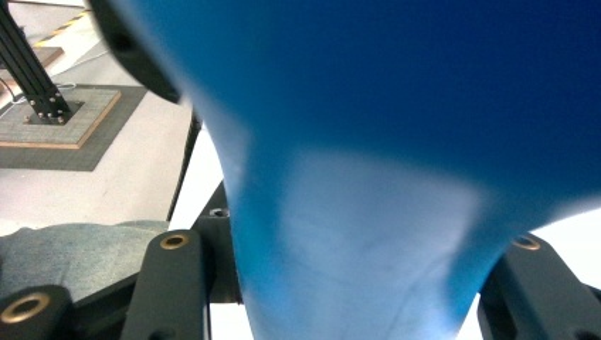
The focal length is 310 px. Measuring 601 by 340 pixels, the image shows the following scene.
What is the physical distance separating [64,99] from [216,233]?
5.518ft

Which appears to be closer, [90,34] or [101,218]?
[101,218]

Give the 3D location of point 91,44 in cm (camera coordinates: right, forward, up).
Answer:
(-131.8, 193.1, 79.0)

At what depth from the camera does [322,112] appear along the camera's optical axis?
44mm

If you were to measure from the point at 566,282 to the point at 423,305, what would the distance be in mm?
28

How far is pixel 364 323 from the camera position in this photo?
2.71 inches

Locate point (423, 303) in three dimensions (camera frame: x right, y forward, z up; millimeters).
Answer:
(27, 67, -29)

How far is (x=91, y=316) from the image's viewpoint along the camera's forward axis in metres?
0.064

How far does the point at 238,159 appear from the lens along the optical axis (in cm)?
5.5

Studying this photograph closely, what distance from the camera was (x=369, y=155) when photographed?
0.150 ft

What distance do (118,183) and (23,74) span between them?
61.7 cm

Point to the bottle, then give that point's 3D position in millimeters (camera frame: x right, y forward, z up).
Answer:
(355,176), at (9, 48, -1)

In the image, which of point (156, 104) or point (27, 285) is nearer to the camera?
point (27, 285)

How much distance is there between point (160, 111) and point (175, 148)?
298 mm

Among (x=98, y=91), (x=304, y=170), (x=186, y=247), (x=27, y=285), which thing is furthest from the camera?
(x=98, y=91)

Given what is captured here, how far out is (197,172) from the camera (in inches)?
11.03

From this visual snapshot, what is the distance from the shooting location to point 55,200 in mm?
1072

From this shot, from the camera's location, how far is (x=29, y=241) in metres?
0.325
